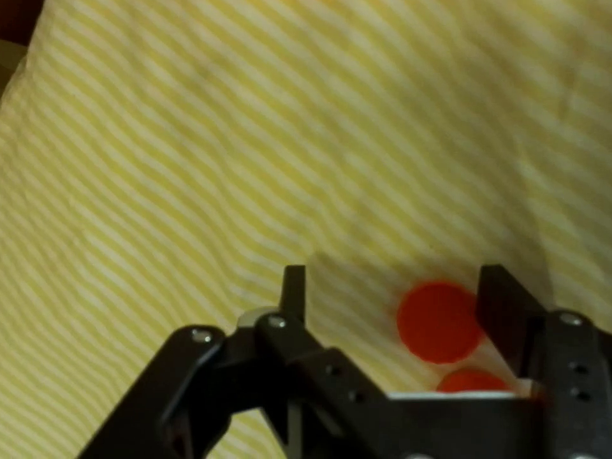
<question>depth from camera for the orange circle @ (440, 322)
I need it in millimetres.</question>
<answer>170mm</answer>
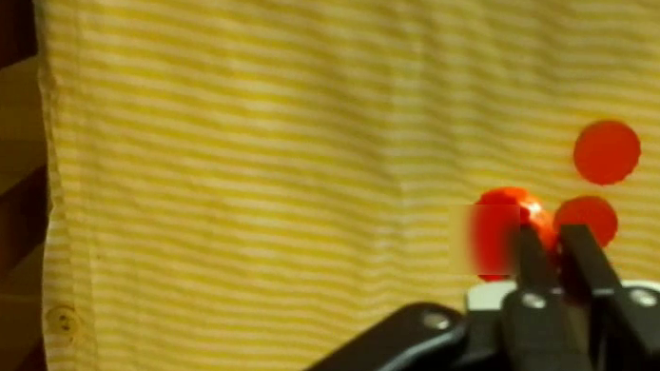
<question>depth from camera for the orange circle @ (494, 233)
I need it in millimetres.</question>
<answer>163mm</answer>
